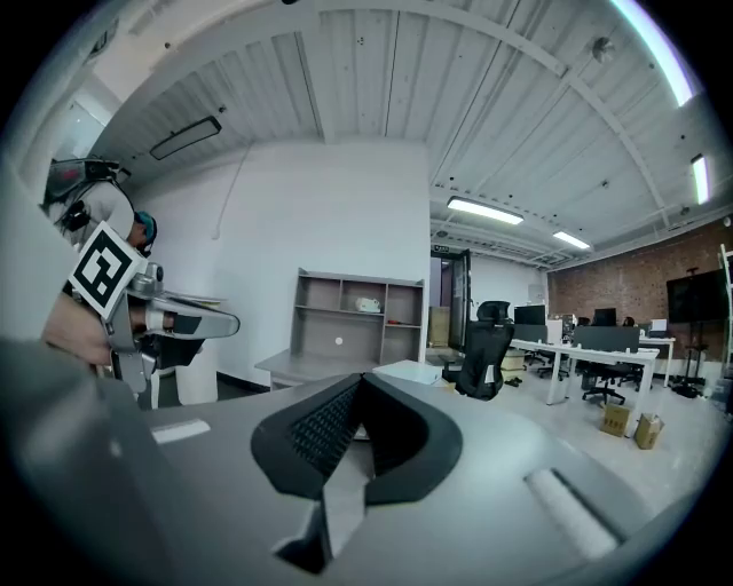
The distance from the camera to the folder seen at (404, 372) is 83 cm.
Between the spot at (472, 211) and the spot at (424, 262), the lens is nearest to the spot at (424, 262).
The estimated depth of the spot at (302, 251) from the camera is 130 cm.
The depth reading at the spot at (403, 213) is 134 cm.
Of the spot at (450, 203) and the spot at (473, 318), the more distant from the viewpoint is the spot at (473, 318).
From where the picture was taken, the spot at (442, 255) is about 402 cm away.
